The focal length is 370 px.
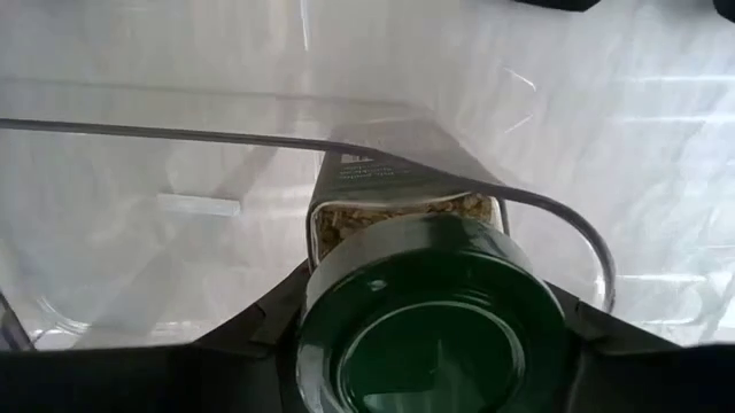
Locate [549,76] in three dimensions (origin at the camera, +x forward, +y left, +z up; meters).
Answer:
(0.165, -0.079, 0.059)

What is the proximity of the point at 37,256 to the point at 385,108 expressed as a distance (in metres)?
0.216

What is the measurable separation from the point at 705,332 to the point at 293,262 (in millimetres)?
263

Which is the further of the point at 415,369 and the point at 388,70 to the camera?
the point at 388,70

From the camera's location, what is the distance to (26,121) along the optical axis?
0.176m

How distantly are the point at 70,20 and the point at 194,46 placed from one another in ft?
0.167

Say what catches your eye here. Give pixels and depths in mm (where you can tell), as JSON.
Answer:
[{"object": "green-lidded jar", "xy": [431, 316], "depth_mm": 64}, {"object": "clear tray", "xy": [172, 207]}]

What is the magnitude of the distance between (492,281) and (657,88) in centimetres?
16.6

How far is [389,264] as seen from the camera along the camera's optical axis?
60 mm

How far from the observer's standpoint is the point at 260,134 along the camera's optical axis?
0.179 meters

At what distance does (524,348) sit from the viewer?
6.5 centimetres

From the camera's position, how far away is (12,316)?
8.99 inches

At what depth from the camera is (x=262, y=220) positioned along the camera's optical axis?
0.201 metres

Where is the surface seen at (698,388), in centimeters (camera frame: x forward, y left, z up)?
(4.1, -3.6, -2.0)

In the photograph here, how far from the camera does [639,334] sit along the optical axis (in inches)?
2.47

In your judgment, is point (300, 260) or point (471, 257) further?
point (300, 260)

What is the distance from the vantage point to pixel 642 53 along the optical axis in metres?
0.160

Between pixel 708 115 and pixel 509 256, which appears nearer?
pixel 509 256
